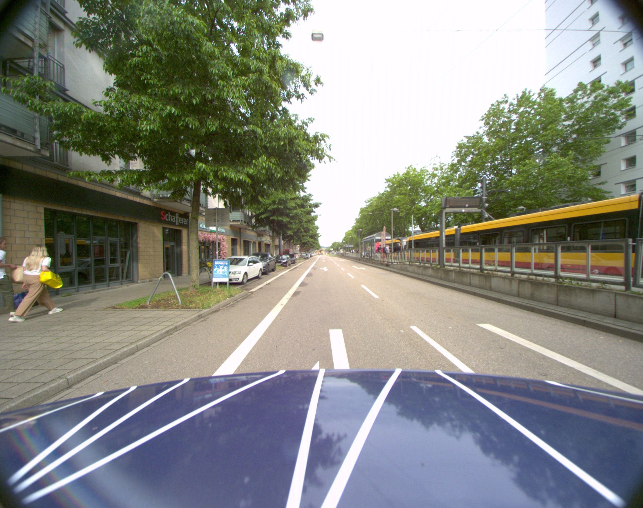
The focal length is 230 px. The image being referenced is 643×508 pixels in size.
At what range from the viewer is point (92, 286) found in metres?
11.0

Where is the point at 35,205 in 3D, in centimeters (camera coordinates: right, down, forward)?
(-890, -158, 698)

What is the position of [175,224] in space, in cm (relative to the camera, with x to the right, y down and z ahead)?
(-876, -189, 1345)

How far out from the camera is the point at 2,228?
631cm

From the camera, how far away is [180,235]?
1430cm

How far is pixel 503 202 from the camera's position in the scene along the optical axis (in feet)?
99.1

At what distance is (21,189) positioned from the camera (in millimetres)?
6668

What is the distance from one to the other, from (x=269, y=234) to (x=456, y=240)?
2373cm

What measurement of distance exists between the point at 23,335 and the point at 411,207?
49.1 meters

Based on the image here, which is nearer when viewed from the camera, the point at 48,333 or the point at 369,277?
the point at 48,333

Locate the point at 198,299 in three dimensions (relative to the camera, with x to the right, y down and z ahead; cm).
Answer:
(-417, 143, 757)

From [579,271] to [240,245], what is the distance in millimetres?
24738

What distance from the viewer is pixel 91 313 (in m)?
6.25

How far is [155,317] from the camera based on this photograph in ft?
19.2

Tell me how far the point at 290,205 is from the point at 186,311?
15.2 m

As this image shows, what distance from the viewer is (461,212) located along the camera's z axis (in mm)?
10066

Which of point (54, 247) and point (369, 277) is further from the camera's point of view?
point (369, 277)

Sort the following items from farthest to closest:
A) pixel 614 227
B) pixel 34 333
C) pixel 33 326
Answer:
pixel 614 227
pixel 33 326
pixel 34 333

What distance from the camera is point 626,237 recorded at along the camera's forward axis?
827 centimetres

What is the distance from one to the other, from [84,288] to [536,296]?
15.0 meters

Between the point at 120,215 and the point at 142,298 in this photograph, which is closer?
the point at 142,298

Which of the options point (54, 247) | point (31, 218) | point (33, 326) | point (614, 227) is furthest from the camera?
point (614, 227)

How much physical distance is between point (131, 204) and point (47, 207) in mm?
3268
